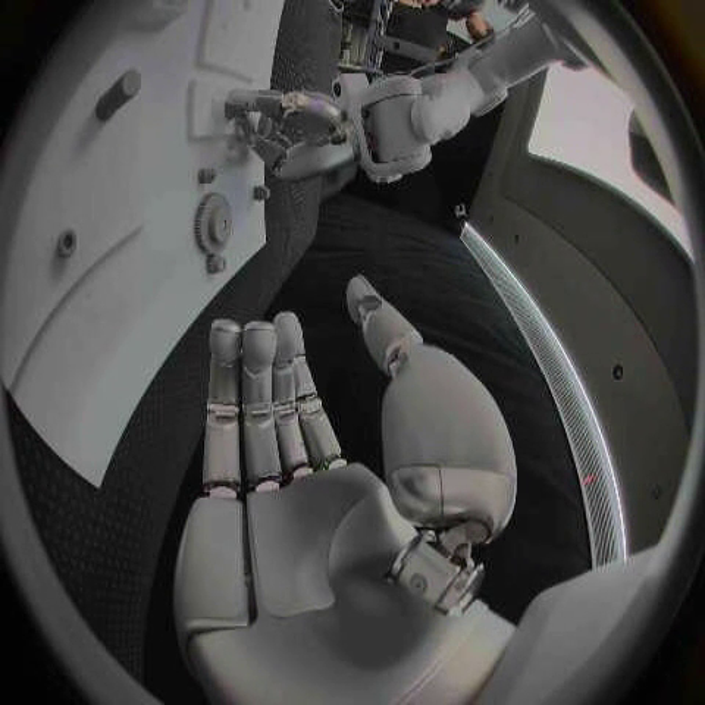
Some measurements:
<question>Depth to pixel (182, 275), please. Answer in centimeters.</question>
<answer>The camera is 17.1 centimeters from pixel (182, 275).</answer>
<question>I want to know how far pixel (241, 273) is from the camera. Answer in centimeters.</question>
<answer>Roughly 29.3 centimeters from the viewpoint.</answer>
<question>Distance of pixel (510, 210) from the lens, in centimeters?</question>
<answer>Close to 108.1 centimeters.</answer>
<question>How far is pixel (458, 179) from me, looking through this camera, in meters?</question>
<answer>Roughly 1.189 meters.</answer>
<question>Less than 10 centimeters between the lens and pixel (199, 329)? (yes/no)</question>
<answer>No</answer>
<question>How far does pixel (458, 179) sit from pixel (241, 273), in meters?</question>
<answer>The distance is about 1.694 meters.</answer>
